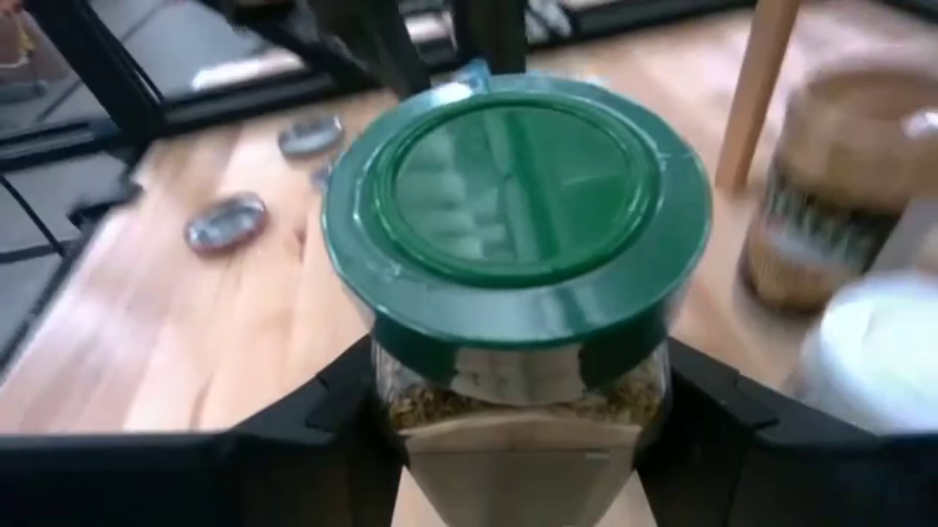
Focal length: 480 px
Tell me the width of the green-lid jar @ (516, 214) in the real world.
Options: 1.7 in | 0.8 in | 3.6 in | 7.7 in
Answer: 1.7 in
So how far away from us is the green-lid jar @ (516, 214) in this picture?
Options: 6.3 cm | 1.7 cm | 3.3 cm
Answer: 6.3 cm
